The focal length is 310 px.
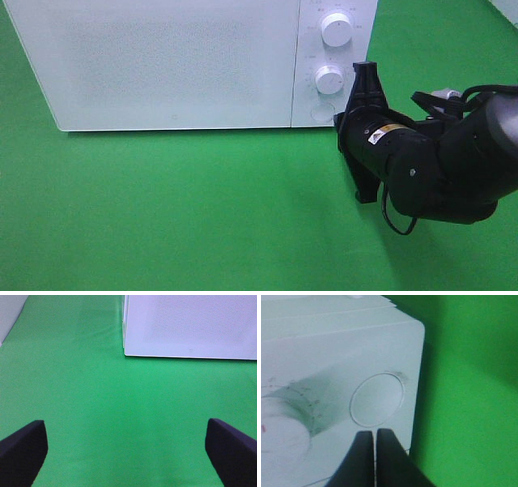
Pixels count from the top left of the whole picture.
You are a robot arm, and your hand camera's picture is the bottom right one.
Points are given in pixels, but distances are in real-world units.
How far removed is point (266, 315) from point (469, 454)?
0.14 metres

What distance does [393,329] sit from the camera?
0.550 feet

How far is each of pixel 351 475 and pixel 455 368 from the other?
0.12 meters

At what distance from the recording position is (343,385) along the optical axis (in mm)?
164

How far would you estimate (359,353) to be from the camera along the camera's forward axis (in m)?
0.16

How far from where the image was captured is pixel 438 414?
20.2cm

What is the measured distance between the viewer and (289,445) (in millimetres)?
144

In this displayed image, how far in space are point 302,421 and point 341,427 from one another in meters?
0.03

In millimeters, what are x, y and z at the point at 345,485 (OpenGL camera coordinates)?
(-11, -23, -79)

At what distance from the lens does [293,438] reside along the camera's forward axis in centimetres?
14.4

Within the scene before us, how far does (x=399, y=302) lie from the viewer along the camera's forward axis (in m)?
0.22

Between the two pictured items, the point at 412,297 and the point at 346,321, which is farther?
the point at 412,297

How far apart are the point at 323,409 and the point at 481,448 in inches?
3.40

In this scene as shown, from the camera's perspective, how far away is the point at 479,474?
0.583 feet

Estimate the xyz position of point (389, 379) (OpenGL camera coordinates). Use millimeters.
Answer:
(0, 7, -179)

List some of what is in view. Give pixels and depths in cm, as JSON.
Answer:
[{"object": "round button", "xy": [377, 398], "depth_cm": 18.0}]

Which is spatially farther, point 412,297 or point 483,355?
point 412,297
